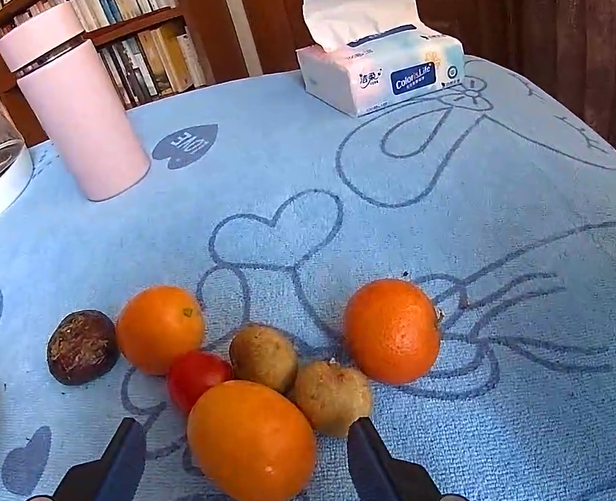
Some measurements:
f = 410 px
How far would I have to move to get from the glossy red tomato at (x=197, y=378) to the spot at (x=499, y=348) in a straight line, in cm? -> 12.1 cm.
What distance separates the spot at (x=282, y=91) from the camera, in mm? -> 389 mm.
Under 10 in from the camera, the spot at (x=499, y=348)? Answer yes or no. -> Yes.
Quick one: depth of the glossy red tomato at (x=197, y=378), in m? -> 0.140 m.
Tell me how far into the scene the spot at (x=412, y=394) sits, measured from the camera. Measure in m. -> 0.145 m.
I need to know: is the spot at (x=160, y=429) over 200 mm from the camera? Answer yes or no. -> No.
